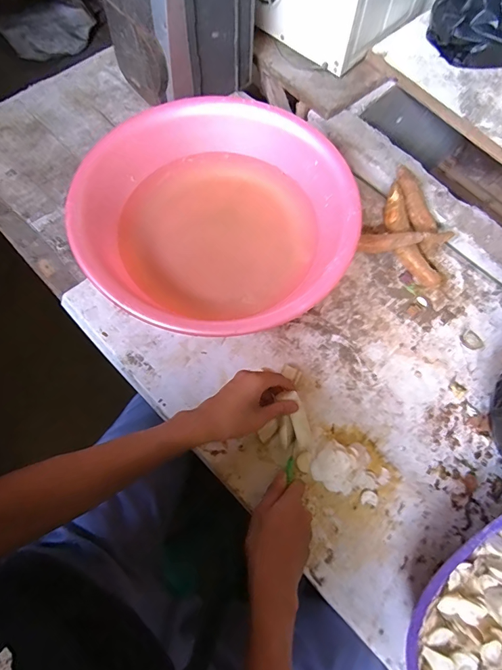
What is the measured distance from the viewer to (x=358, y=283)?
648mm

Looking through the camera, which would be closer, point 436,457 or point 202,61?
point 436,457

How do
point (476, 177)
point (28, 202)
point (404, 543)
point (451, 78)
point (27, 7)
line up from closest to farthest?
point (404, 543)
point (28, 202)
point (451, 78)
point (476, 177)
point (27, 7)

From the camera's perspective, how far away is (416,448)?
55.5cm

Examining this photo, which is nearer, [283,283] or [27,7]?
[283,283]

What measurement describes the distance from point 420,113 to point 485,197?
0.610m

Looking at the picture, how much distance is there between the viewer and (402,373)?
1.943 feet

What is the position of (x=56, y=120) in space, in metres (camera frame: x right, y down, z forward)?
(-0.387, -0.428, 0.762)

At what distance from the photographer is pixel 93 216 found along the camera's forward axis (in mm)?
584

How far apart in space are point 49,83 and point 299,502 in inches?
37.45

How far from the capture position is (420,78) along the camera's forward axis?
759mm

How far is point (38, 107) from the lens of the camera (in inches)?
30.82

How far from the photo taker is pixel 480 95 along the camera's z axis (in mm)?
752

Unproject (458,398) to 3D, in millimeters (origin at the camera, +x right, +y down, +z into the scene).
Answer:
(312, 95, 582)

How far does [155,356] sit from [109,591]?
0.975ft

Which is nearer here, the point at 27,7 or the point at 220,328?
the point at 220,328

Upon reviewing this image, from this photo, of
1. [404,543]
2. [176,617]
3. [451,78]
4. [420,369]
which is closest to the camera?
[176,617]

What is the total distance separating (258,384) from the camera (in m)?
0.484

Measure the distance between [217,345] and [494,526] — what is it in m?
0.422

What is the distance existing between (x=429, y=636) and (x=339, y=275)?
0.428 metres

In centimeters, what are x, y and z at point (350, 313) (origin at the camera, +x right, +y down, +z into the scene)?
(16.3, -3.6, 62.8)

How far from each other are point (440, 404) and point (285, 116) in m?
0.514

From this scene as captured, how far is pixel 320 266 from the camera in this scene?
569mm
